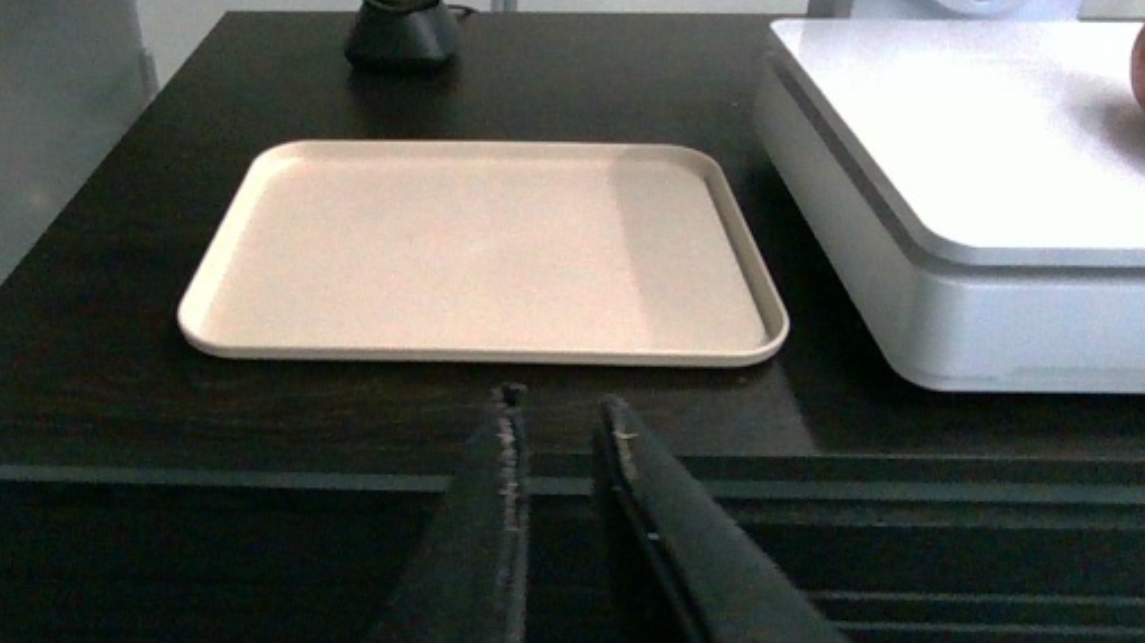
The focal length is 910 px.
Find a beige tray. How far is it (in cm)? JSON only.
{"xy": [520, 252], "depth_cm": 51.3}
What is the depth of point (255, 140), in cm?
64.6
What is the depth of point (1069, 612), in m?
0.418
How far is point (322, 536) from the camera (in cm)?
40.8
